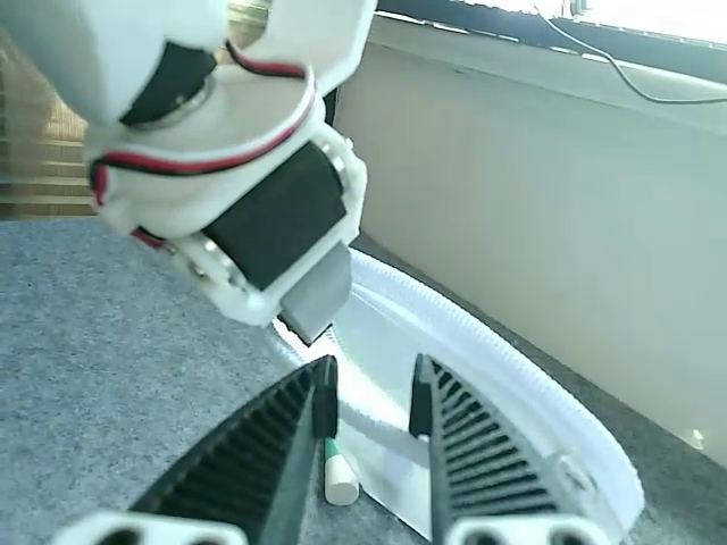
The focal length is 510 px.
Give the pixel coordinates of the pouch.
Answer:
(511, 382)

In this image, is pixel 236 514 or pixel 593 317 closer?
pixel 236 514

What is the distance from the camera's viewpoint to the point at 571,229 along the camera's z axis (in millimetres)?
483

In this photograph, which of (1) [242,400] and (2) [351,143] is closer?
(1) [242,400]

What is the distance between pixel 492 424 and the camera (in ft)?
0.333

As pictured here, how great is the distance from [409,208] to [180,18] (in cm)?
55.3

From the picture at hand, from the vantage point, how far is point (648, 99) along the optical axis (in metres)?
0.372

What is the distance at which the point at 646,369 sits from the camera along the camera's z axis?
1.466 feet

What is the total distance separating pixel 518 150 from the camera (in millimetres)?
514

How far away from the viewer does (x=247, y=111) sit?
11.4cm

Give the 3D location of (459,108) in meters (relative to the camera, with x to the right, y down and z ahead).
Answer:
(0.090, -0.181, 0.563)

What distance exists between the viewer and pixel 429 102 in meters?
0.594

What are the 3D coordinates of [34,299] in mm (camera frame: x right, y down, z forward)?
(-278, 21, 418)

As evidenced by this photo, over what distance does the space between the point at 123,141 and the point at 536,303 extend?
46.9cm

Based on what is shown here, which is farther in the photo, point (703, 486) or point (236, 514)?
point (703, 486)

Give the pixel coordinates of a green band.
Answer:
(332, 449)

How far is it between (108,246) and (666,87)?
514mm

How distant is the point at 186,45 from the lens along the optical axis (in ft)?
0.324

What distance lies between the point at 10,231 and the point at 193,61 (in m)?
0.523
